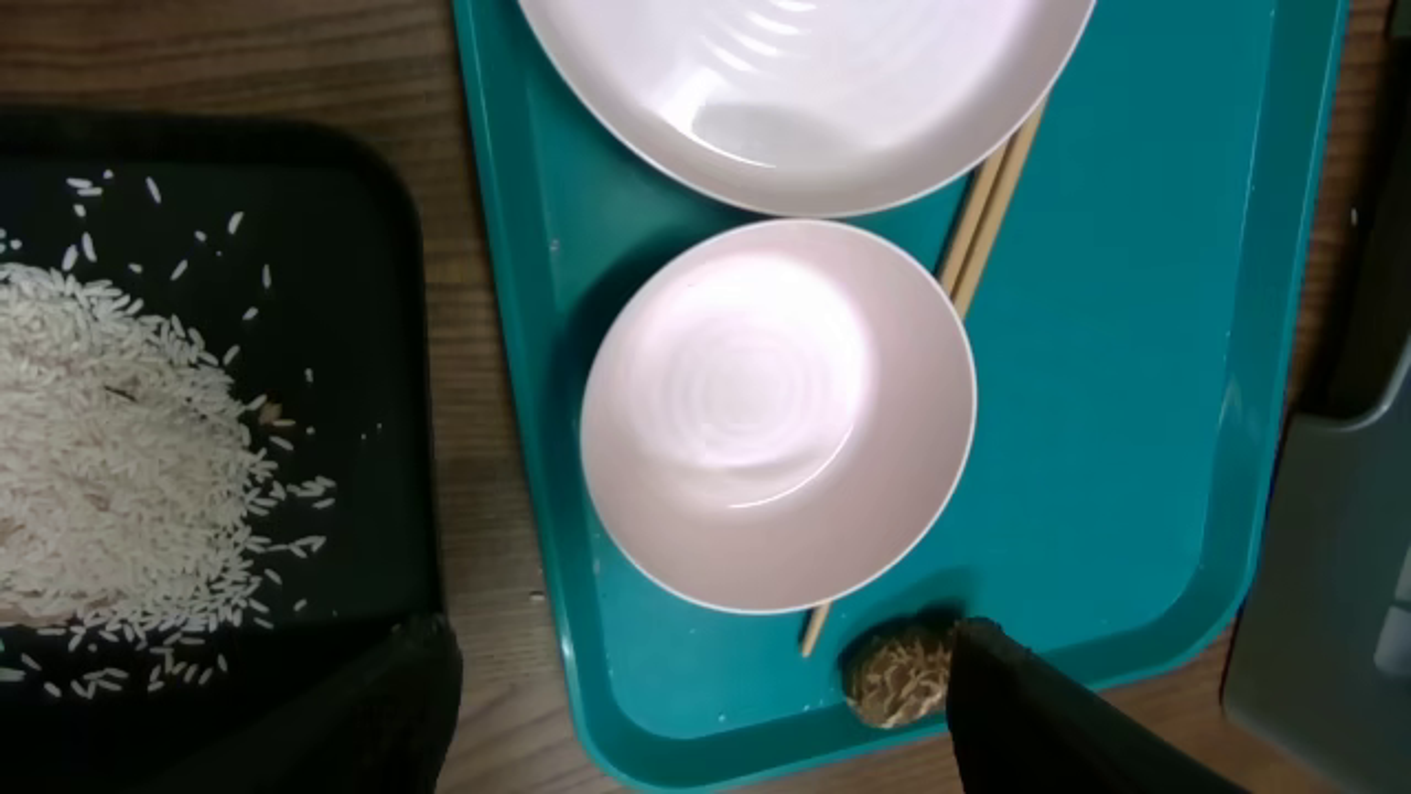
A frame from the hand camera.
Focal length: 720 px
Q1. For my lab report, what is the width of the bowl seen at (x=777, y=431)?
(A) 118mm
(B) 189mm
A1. (A)

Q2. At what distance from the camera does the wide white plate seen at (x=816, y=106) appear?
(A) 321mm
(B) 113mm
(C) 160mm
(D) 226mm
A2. (D)

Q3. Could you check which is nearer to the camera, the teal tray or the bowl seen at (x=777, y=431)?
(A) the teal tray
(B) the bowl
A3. (B)

